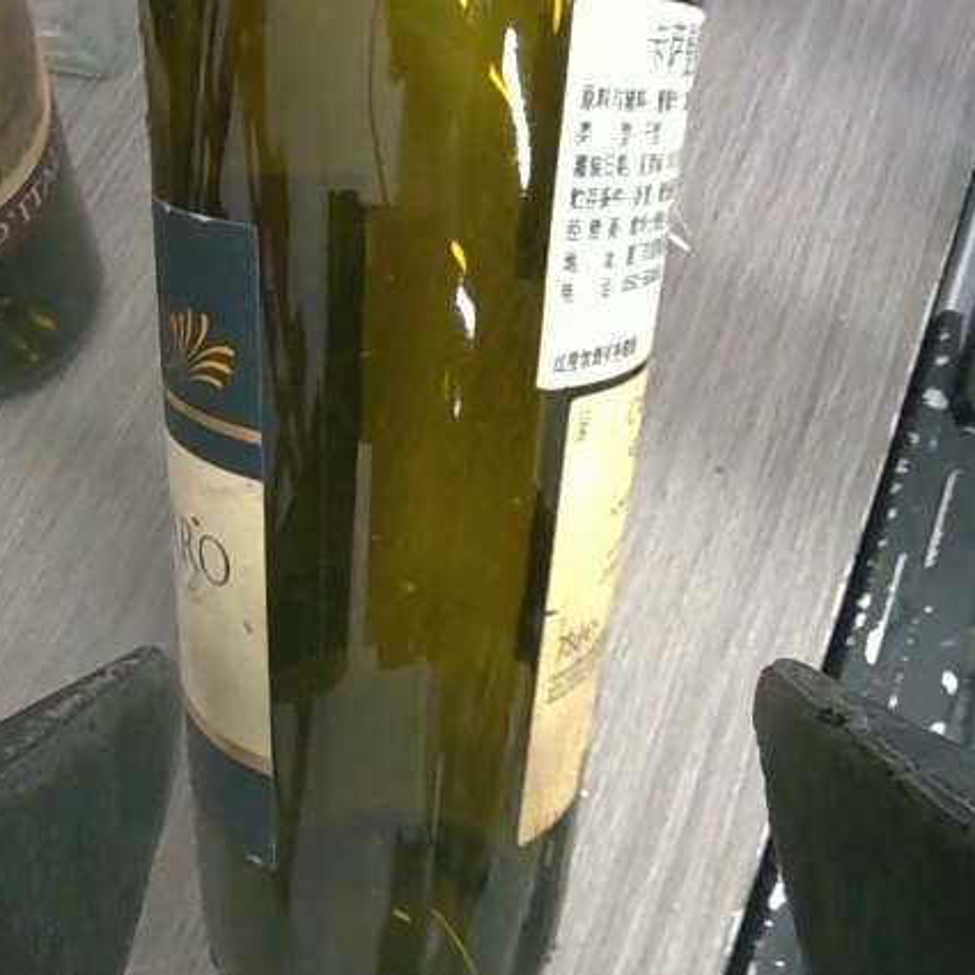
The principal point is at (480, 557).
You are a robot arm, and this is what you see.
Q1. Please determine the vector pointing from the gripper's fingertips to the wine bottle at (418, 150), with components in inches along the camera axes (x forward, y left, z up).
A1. (-1.7, 0.2, 2.4)

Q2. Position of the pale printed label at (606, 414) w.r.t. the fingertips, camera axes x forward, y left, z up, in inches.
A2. (-0.6, -0.8, 1.5)

